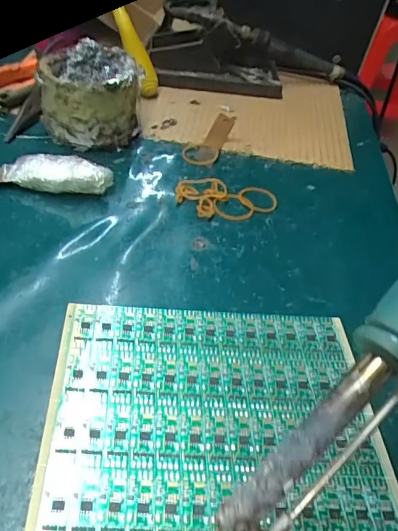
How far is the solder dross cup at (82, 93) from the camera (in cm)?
40.6
